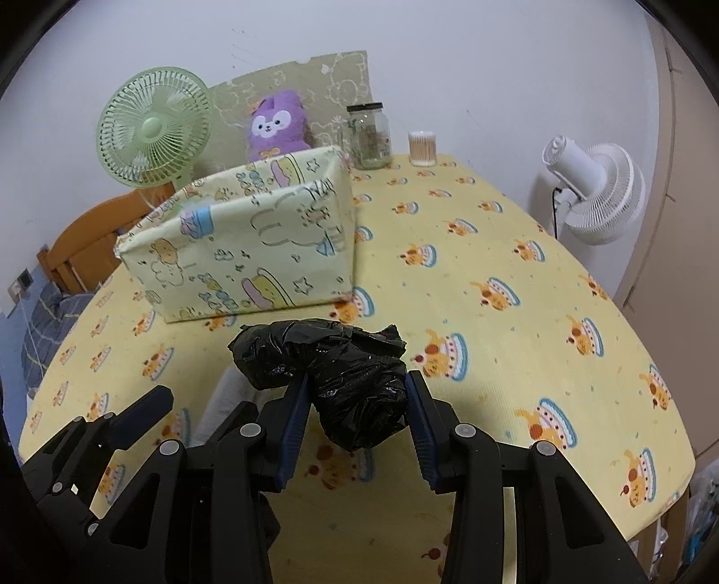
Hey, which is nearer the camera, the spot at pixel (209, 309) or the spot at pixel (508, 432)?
the spot at pixel (508, 432)
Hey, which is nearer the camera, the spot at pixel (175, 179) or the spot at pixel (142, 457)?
the spot at pixel (142, 457)
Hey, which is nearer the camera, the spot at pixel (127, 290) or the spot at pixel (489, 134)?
the spot at pixel (127, 290)
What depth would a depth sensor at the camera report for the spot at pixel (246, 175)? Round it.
11 in
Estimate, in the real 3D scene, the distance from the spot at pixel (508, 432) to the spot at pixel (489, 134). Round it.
28 in
